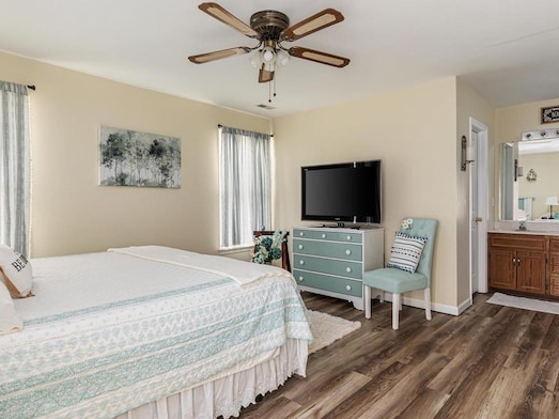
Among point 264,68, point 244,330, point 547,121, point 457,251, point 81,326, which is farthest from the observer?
point 547,121

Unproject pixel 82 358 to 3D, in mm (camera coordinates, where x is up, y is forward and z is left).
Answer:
(-613, 1453, 809)

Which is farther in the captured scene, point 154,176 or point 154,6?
point 154,176

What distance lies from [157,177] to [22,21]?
1.96m

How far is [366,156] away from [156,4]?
119 inches

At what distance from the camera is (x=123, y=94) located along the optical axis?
12.8 ft

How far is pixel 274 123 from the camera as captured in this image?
18.5 feet

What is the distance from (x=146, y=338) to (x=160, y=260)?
3.85 feet

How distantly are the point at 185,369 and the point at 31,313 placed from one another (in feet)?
2.41

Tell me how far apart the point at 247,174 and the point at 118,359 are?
387 centimetres

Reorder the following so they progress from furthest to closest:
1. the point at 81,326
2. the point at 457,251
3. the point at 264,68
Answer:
1. the point at 457,251
2. the point at 264,68
3. the point at 81,326

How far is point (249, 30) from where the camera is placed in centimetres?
212

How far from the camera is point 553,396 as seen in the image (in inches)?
86.9

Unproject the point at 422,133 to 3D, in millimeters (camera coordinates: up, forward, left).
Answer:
(886, 3948, -1659)

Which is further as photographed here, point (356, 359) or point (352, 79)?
point (352, 79)

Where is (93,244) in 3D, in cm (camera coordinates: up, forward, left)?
(-36, 370, 196)

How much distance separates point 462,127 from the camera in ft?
12.6

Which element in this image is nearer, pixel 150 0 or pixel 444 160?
pixel 150 0

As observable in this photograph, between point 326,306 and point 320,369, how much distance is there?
5.06 feet

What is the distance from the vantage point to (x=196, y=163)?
4613mm

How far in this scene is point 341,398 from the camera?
87.3 inches

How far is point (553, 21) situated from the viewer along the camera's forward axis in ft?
8.18

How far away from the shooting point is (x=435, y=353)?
9.33 feet
